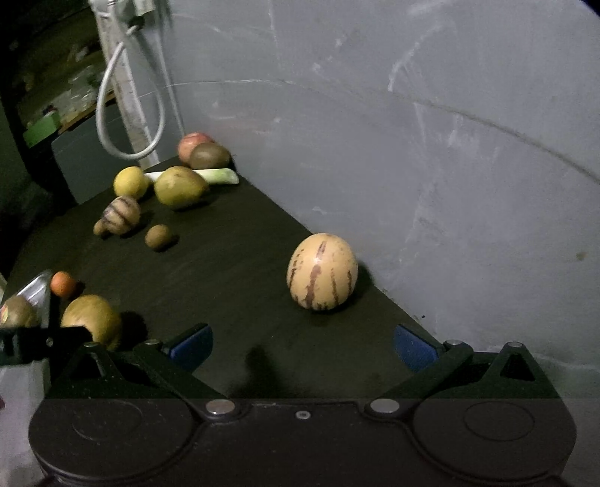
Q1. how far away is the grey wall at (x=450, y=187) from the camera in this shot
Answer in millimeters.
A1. The distance from the camera to the grey wall at (x=450, y=187) is 124 millimeters.

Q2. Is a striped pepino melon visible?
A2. Yes.

